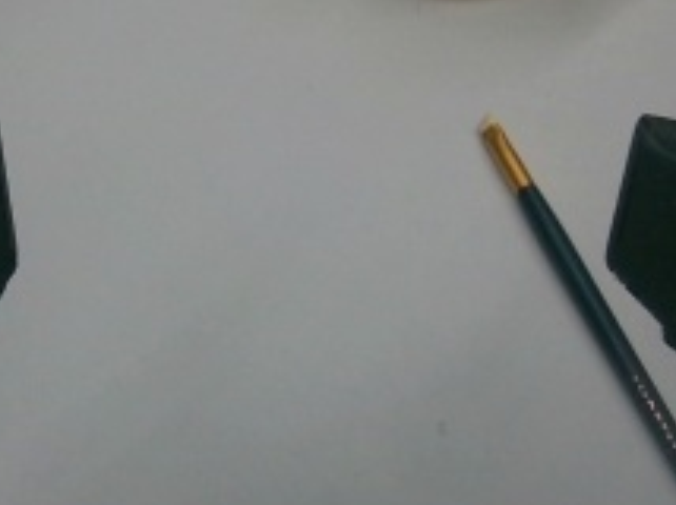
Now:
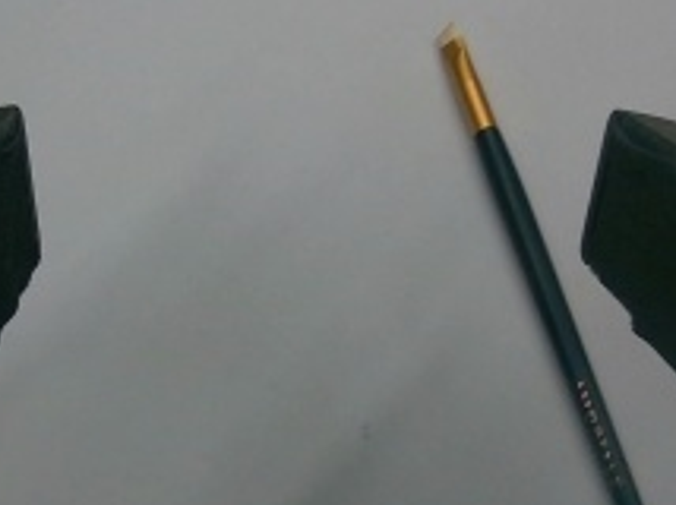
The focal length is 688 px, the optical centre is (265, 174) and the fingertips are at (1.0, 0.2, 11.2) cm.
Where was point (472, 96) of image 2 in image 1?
[511, 164]
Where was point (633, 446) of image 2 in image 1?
out of view
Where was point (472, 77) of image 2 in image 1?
[510, 151]
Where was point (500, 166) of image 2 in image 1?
[542, 214]
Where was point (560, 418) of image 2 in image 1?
[619, 407]
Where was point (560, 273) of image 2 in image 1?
[603, 293]
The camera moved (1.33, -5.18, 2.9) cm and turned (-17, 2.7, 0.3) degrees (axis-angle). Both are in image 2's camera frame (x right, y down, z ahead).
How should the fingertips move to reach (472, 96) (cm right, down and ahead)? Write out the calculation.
Same point in image 1: (511, 164)
Lens distortion: small
Without the rotation = (511, 164) rotated by (17, -2.7, -0.3) degrees = (485, -47)
Disparity in y = -47 - 96 = -143 px
Pixels from centre = -47 - 174 = -221 px
Depth = (focal length * move down - pixels from centre * move ahead) / disparity = (688 * (-5.18) - (-221) * 2.9) / (-143) = (-3563.84 - (-640.9)) / (-143) = -2922.94 / (-143) = 20.4 cm
Right of the camera = (x - centre x) * depth / focal length = (472 - 265) * 20.4 / 688 = 6.1 cm
Down from the camera = (y - centre y) * depth / focal length = (96 - 174) * 20.4 / 688 = -2.3 cm
Offset = (right, down, depth) - fingertips = (6.1, -2.3, 20.4) - (1.0, 0.2, 11.2) = (5.1, -2.5, 9.2) cm
Between the fingers? no
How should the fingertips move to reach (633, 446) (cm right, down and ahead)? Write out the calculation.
Same point in image 1: out of view, so can't triangulate
Depth by eye: about 15.6 cm
Right of the camera = (x - centre x) * depth / focal length = (633 - 265) * 15.6 / 688 = 8.3 cm
Down from the camera = (y - centre y) * depth / focal length = (446 - 174) * 15.6 / 688 = 6.2 cm
Offset = (right, down, depth) - fingertips = (8.3, 6.2, 15.6) - (1.0, 0.2, 11.2) = (7.3, 6.0, 4.4) cm
Between the fingers? no
